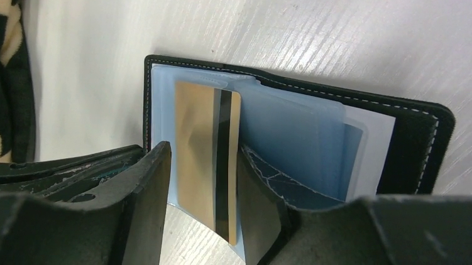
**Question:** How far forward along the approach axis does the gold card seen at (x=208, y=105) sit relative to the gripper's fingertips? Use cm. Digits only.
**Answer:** 1.1

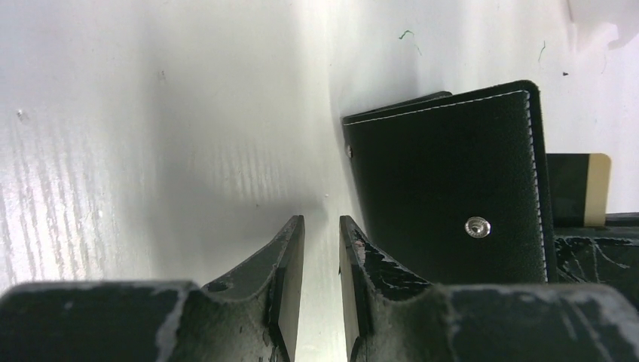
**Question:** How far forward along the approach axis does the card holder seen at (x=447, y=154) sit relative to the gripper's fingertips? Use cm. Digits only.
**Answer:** 0.6

